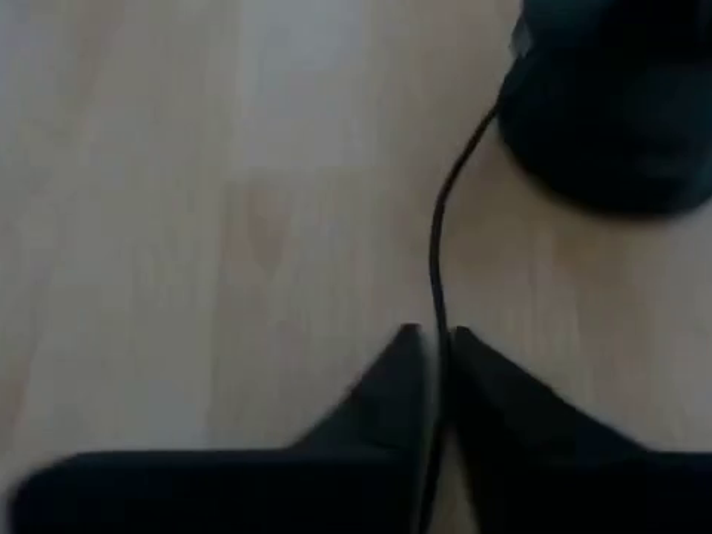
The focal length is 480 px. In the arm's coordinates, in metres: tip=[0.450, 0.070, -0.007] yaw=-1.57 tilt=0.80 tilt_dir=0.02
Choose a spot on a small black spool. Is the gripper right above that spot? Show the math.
Small black spool: pixel (647, 80)
Where the gripper would land: (437, 350)
Error right in the image: about 0.041 m
Error up in the image: about 0.046 m
Image right, in the arm's axes = (cos(yaw), sin(yaw)) = (cos(-1.57), sin(-1.57)) = (0.001, -1.000)
Image up, in the arm's axes = (-sin(yaw), cos(yaw)) = (1.000, 0.001)
Move = error right * image right + error up * image up = 0.041 * (0.001, -1.000) + 0.046 * (1.000, 0.001) = (0.046, -0.041) m
Target = tip + move = (0.450, 0.070) + (0.046, -0.041) = (0.496, 0.029) m
Length of the move = sqrt(0.046^2 + (-0.041)^2) = 0.062 m
Lined up (within 0.02 m)? 0.062 >= 0.02, so no
